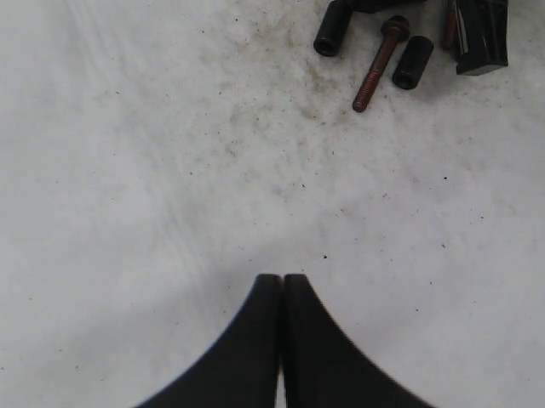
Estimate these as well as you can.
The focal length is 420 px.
Question: Could you estimate how far point x=107, y=359 is from the camera? Round it. Tell me briefly.
Answer: Estimated at 22 cm.

Question: How far away from the viewer does point x=123, y=57 sit? Round it. Tell me briefly.
Answer: About 26 cm from the camera.

Question: From point x=91, y=319, how far is point x=370, y=178? Round it. Tell me briefly.
Answer: Best guess: 18 cm.

Question: distance point x=123, y=57 and point x=107, y=359
Round it. Tell me briefly.
Answer: approx 17 cm

Question: Compare the depth of point x=135, y=315 and point x=370, y=178. Which is farther? Answer in a sentence.
Answer: The farther one is point x=370, y=178.

Question: How far does the camera sit from point x=91, y=319? Round it. Answer in a sentence.
Answer: It's about 22 cm away.

Question: What distance separates point x=421, y=111 from the camera? Round it. Answer in a sentence.
Answer: It's about 29 cm away.

Question: Say the depth of point x=252, y=53. Round it. Tell me briefly.
Answer: Roughly 28 cm from the viewpoint.

